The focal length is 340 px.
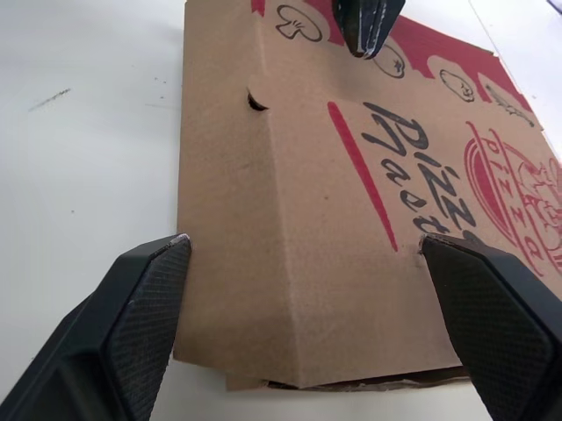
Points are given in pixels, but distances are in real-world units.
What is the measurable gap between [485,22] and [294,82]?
29.7cm

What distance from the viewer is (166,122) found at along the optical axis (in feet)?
0.535

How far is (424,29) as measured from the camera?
0.201m

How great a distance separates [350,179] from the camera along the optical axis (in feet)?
0.373

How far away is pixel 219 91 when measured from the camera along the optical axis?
12.8 centimetres

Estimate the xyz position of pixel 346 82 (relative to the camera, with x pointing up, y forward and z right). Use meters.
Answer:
(0.053, 0.140, 0.026)

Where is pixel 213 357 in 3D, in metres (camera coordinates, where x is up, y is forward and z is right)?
(-0.037, 0.088, -0.018)

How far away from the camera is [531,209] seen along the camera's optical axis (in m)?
0.157

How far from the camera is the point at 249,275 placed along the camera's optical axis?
0.090 m

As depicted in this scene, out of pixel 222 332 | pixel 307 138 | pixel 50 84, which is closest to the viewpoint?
pixel 222 332

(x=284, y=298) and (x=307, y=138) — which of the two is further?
(x=307, y=138)

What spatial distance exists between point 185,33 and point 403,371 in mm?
163

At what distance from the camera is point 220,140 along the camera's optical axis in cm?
11.6

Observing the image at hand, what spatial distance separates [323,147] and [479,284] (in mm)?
63

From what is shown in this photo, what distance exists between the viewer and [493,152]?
0.167 m

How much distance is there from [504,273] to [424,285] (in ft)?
0.124

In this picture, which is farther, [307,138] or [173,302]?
[307,138]

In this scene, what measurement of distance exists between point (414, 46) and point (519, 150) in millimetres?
79

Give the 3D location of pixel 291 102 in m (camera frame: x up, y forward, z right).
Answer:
(0.038, 0.118, 0.003)

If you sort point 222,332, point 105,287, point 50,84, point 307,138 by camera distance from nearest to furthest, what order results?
point 105,287, point 222,332, point 307,138, point 50,84

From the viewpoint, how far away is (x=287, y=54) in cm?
13.1

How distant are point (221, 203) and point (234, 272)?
0.023 meters

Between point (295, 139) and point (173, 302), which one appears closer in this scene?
point (173, 302)
